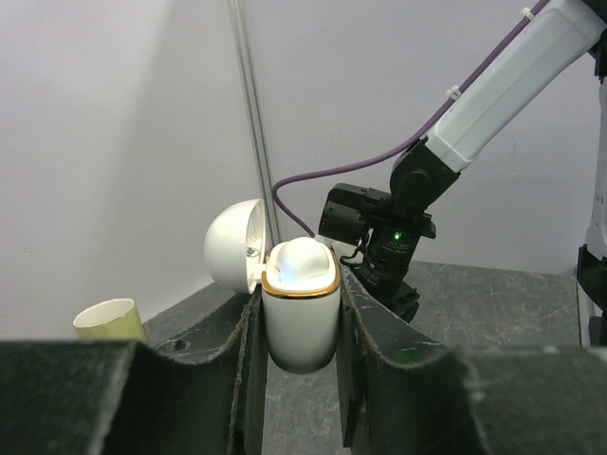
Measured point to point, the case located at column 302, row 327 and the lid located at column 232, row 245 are three centimetres apart.
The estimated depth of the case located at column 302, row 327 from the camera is ten centimetres.
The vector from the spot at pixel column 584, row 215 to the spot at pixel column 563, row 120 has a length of eighteen centimetres.
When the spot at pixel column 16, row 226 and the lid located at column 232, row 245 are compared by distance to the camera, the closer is the lid located at column 232, row 245.
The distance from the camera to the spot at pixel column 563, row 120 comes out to sixty-five centimetres.
